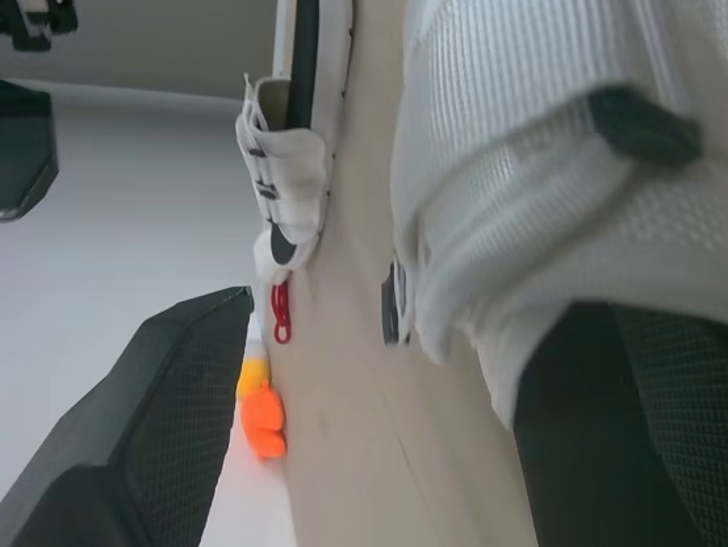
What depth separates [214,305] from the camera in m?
0.09

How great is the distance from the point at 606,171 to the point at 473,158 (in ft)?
0.06

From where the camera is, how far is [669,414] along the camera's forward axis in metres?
0.07

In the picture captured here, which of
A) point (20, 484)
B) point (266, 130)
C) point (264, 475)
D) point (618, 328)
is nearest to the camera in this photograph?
point (20, 484)

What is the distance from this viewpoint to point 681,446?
0.07m

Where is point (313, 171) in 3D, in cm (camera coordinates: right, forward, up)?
(-3.9, 41.0, 8.0)

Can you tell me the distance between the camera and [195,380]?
0.07 metres

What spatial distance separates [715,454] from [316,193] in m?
0.38

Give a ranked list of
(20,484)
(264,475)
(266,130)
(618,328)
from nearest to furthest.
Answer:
(20,484) → (618,328) → (266,130) → (264,475)

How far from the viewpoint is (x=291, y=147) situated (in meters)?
0.39

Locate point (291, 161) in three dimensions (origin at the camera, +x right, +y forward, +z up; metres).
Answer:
(-0.055, 0.400, 0.086)

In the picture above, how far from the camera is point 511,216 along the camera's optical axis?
0.07m

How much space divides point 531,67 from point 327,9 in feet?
1.01

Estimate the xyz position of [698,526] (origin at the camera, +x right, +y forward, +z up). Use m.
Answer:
(0.047, 0.069, -0.036)

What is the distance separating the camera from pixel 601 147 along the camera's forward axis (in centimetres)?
6.3

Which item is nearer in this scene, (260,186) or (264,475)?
(260,186)

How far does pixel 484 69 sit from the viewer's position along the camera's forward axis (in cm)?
7.1

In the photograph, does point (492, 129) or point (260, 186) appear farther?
point (260, 186)

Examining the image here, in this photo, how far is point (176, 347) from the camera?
71mm

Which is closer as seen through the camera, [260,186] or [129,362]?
[129,362]

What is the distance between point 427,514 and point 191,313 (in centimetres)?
22.8

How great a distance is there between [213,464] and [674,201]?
0.07m

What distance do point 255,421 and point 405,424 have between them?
443mm
